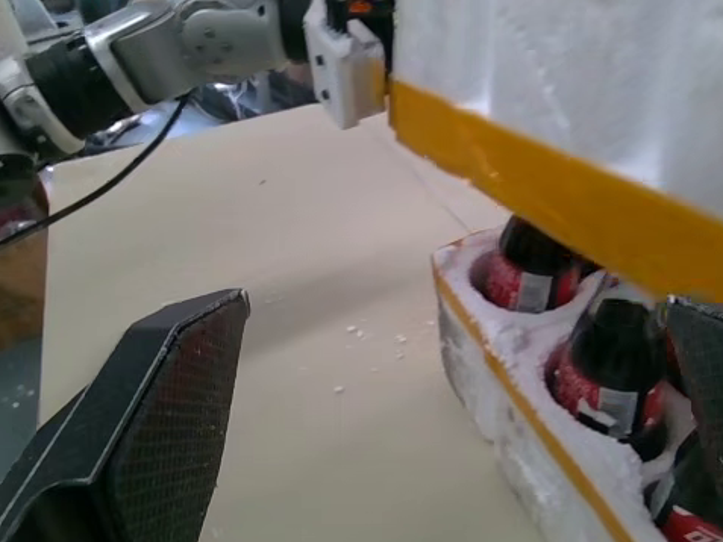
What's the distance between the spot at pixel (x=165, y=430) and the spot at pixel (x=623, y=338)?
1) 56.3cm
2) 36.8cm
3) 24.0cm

3) 24.0cm

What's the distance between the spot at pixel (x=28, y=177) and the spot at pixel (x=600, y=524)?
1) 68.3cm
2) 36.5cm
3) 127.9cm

2) 36.5cm

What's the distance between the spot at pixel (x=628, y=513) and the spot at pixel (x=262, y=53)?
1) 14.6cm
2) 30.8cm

2) 30.8cm

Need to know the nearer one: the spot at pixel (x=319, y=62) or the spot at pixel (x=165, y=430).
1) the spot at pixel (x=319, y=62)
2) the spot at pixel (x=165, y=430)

2) the spot at pixel (x=165, y=430)

